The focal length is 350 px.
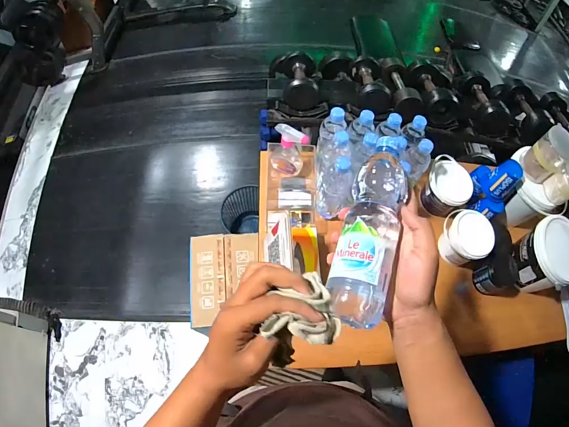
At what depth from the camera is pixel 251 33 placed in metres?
2.518

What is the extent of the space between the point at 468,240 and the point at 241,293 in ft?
2.215

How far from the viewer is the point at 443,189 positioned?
83.6 cm

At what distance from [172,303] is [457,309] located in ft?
4.013

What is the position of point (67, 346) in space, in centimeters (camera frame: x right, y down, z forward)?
(-112.1, 64.2, 144.5)

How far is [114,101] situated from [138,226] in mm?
1046

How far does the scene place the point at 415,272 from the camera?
0.338 metres

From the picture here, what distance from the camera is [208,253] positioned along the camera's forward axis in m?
1.292

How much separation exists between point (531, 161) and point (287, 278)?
0.803m

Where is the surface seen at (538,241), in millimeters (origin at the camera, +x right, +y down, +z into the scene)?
(655, 47, 726)

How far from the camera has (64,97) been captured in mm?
2141

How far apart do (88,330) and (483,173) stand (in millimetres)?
1795

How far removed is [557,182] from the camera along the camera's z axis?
0.721 meters

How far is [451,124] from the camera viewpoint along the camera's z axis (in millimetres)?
1016

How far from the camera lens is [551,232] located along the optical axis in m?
0.719

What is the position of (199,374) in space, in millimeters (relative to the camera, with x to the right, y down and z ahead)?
(-88, 162, 323)

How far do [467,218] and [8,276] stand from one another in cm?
222.7

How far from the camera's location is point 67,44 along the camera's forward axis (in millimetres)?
1961
